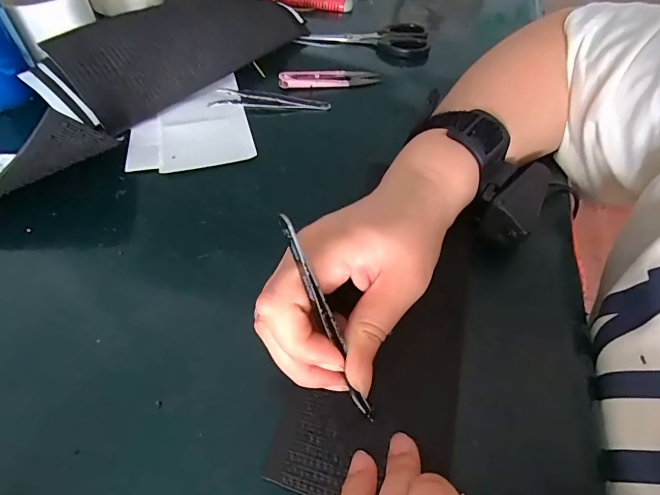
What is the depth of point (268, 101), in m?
0.373
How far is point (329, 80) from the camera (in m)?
0.395
